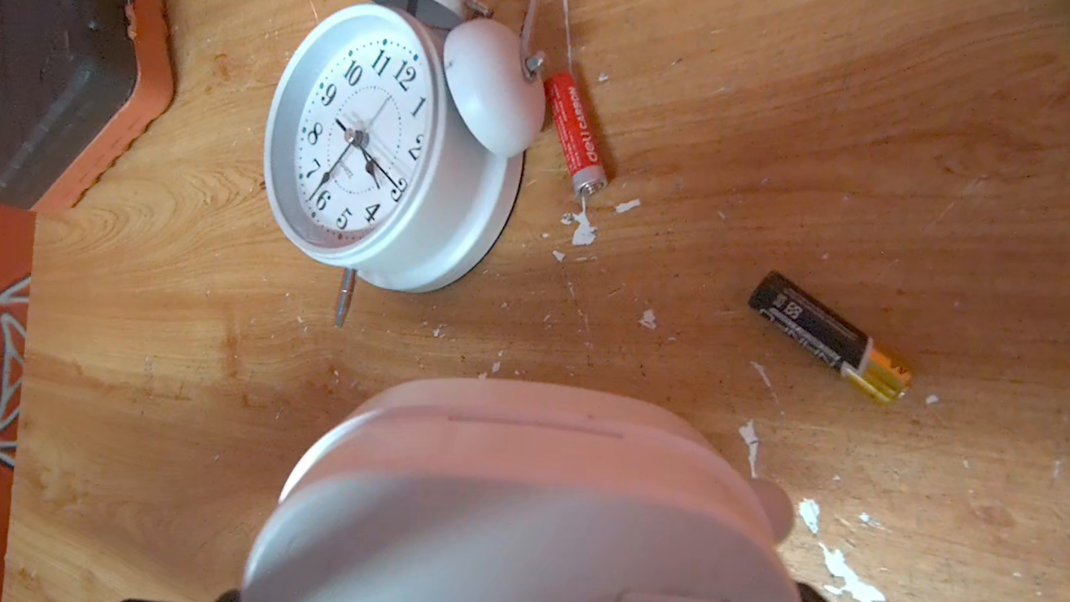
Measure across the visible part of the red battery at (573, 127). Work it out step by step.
Actual span ≈ 5.0 cm
Edge pixels: (557, 73), (594, 193)
Span in the image = √((594 − 557)² + (193 − 73)²) = 126 px
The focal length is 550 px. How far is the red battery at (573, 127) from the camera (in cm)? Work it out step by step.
Distance = focal length × actual span / span in the image = 550 × 5.0 / 126 = 21.8 cm
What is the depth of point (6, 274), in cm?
54.0
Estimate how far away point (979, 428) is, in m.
0.159
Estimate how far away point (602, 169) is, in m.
0.219
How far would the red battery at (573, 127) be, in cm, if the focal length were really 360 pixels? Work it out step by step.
Distance = focal length × actual span / span in the image = 360 × 5.0 / 126 = 14.3 cm
